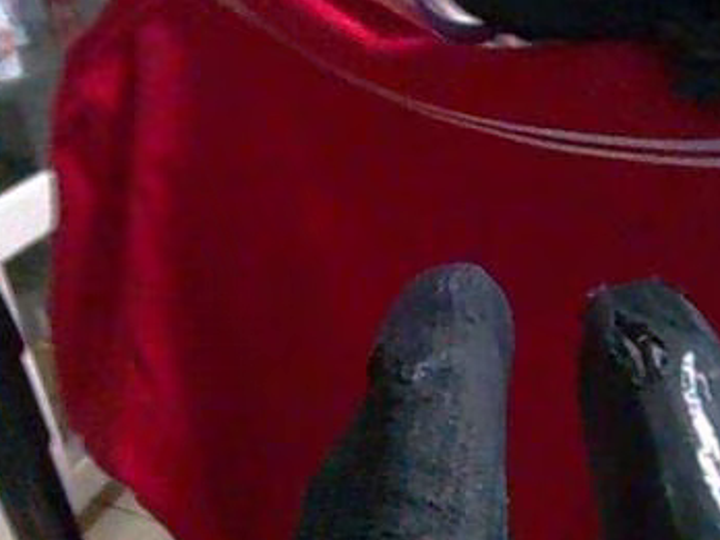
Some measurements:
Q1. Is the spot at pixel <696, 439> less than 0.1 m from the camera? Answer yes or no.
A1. Yes

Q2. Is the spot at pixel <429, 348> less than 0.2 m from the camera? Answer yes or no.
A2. Yes

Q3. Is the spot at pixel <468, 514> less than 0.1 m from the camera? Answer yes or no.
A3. Yes

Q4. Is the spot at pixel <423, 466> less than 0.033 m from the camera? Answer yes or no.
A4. No

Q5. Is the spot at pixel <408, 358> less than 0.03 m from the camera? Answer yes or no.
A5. No

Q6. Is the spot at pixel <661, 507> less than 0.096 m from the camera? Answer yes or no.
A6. Yes

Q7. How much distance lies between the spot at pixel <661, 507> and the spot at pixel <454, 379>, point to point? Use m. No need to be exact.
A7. 0.02 m

